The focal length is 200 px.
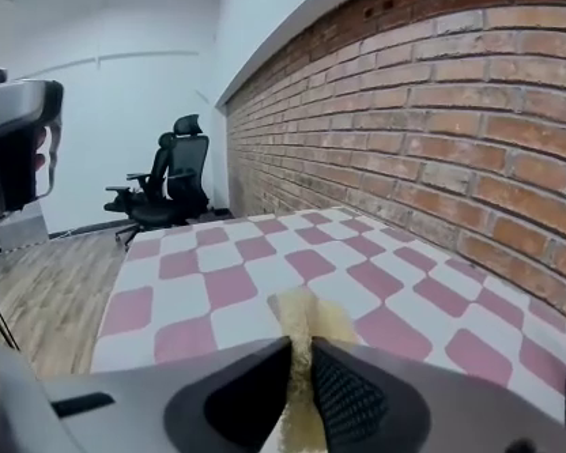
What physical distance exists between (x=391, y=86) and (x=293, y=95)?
58.5 centimetres

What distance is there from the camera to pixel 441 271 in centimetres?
30.9

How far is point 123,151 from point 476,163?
3.12m

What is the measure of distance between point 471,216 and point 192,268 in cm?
53.6

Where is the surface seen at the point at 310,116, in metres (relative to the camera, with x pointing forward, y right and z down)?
(0.797, 0.110, -0.463)

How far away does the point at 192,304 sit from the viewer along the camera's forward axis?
0.25 m

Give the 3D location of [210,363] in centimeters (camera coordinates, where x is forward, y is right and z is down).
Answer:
(6.8, -2.9, 5.3)

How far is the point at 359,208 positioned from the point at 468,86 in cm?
43.6

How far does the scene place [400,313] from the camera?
0.740 ft

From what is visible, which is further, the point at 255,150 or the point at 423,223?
the point at 255,150

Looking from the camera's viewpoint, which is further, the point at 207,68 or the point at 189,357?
the point at 207,68

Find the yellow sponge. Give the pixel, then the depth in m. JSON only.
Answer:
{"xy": [301, 323], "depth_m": 0.111}

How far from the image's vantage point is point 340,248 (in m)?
0.40

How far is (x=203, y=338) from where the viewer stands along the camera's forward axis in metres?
0.20

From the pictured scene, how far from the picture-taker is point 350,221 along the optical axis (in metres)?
0.55

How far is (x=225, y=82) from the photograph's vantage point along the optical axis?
1.62 metres

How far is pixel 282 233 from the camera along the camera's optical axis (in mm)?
464

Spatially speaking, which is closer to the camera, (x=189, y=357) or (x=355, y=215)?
(x=189, y=357)
